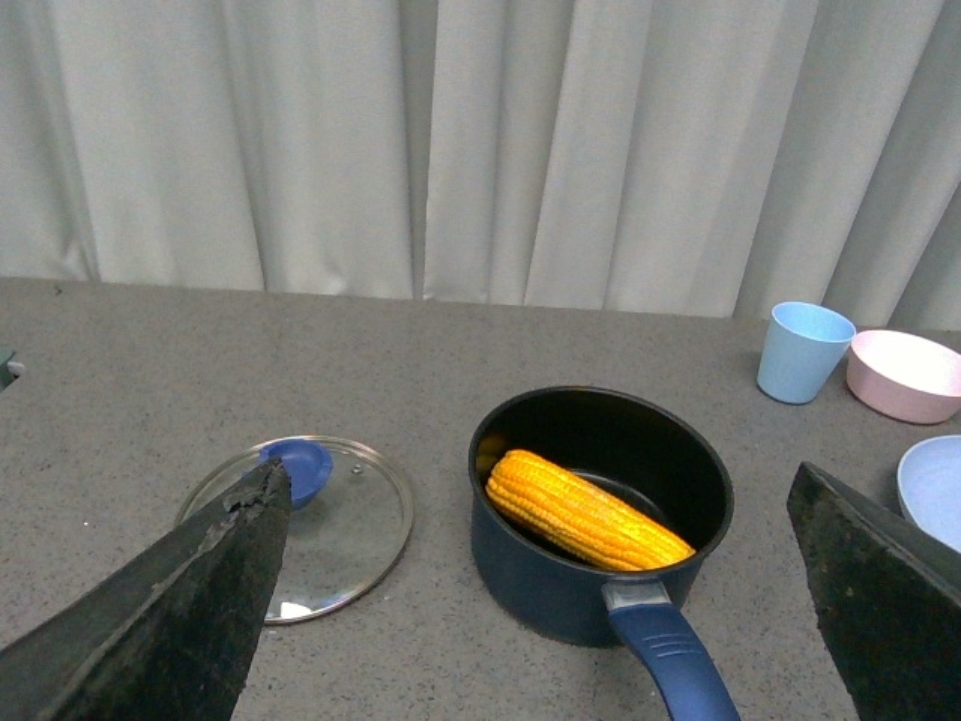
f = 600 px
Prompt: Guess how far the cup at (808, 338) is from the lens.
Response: 55.6 centimeters

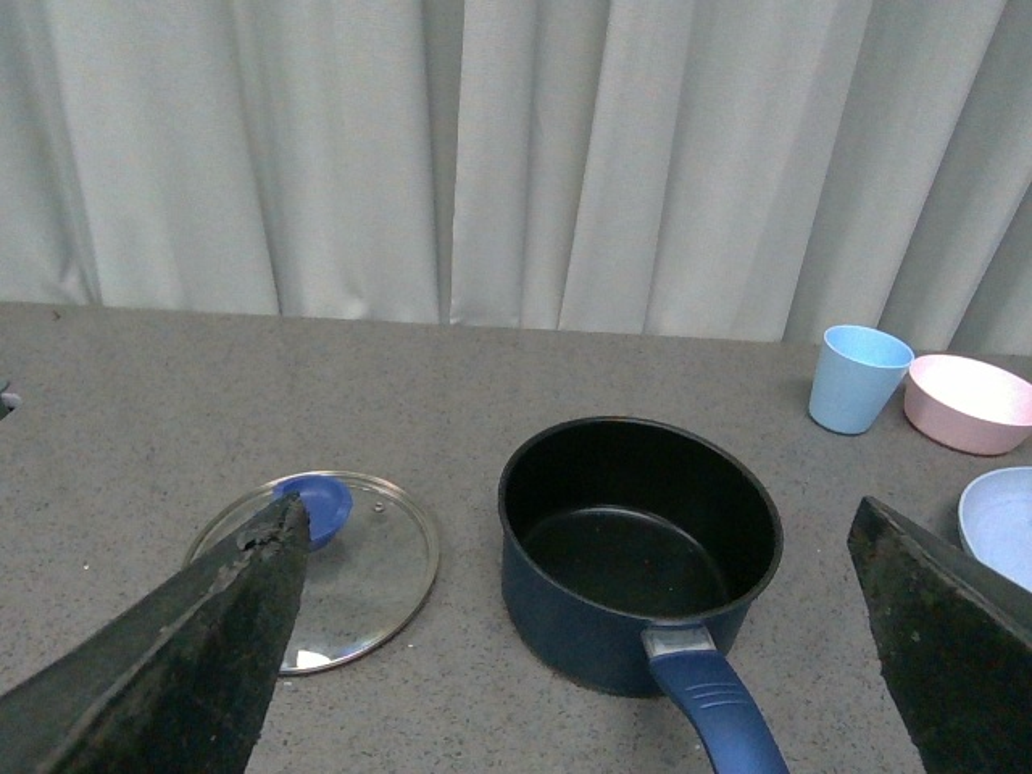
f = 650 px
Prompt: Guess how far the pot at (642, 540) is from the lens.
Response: 46.4 centimeters

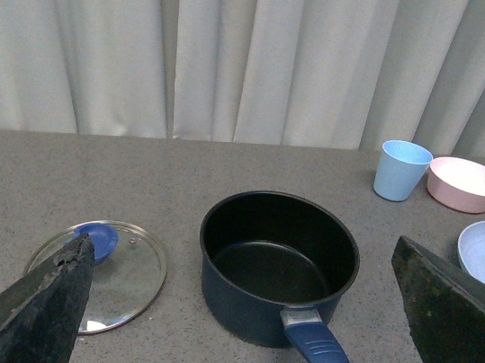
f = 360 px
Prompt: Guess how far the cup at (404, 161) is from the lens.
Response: 55.4 centimeters

